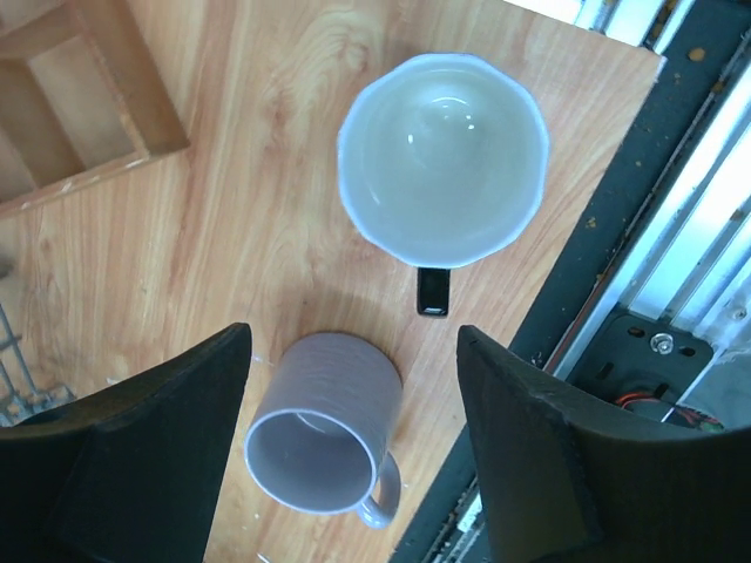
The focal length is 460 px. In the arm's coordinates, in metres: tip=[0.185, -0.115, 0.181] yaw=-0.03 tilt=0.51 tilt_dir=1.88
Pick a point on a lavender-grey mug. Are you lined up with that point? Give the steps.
Lavender-grey mug: pixel (293, 462)
Going straight down, the gripper lands at: (409, 213)
Error right in the picture ≈ -0.074 m
Error up in the picture ≈ -0.177 m
Picture right, in the arm's axes = (cos(yaw), sin(yaw)) = (cos(-0.03), sin(-0.03)) = (1.000, -0.030)
Picture up, in the arm's axes = (-sin(yaw), cos(yaw)) = (0.030, 1.000)
Move = error right · picture right + error up · picture up = -0.074 · (1.000, -0.030) + (-0.177) · (0.030, 1.000) = (-0.079, -0.175) m
New position = tip + move = (0.185, -0.115) + (-0.079, -0.175) = (0.106, -0.290) m
Distance to move = √((-0.079)² + (-0.175)²) = 0.192 m
Lined up (within 0.02 m)? 0.192 ≥ 0.02, so no
